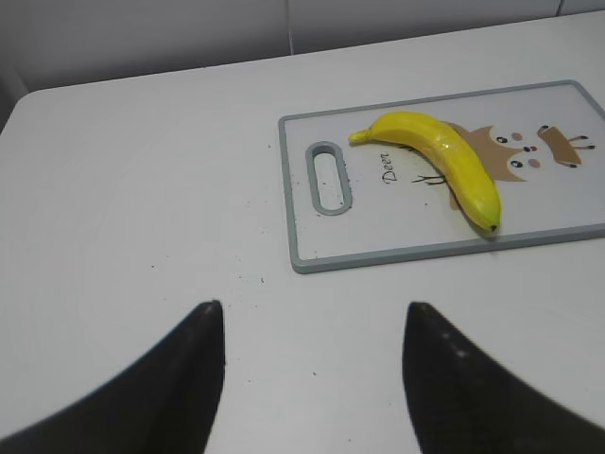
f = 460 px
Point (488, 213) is 33 mm above the work surface.
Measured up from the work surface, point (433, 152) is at 28 mm.
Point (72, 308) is 0 mm above the work surface.
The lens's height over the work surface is 343 mm.
